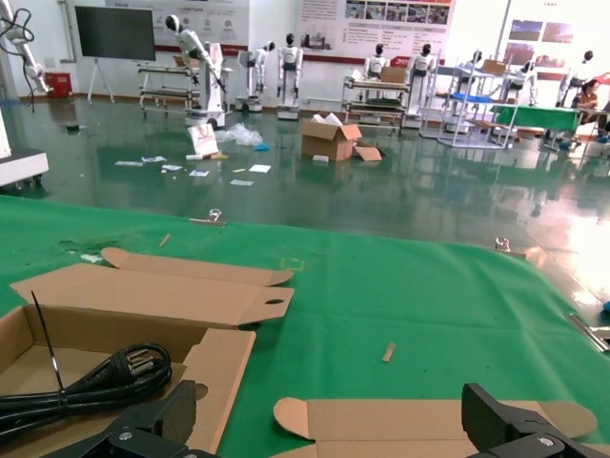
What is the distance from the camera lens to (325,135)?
3.98m

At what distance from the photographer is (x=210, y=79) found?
491.7cm

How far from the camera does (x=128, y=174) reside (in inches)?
129.86

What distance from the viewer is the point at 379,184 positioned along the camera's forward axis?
3537 mm

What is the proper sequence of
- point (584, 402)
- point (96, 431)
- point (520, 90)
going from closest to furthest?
point (96, 431) → point (584, 402) → point (520, 90)

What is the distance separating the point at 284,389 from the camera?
386 millimetres

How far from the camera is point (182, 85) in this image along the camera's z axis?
18.965 feet

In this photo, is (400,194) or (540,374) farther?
(400,194)

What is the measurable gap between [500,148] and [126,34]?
569.7cm

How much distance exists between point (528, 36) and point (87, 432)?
630.6 centimetres

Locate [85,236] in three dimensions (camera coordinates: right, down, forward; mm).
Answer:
(-398, 8, 665)

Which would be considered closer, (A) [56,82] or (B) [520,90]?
(B) [520,90]

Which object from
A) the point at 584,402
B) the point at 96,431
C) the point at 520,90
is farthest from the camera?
the point at 520,90

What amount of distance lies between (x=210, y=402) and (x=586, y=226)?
350.1 centimetres

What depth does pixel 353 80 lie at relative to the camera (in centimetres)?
550.1

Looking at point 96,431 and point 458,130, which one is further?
point 458,130

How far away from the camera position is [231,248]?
2.185 feet

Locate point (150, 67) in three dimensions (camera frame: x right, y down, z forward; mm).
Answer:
(-2367, -2476, 5587)

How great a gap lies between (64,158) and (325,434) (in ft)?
13.27

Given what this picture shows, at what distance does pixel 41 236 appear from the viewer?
2.140ft

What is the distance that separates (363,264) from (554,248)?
8.134 ft

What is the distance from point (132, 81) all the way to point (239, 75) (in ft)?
5.59

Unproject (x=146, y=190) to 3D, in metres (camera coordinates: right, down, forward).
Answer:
(-1.288, -0.330, 2.982)
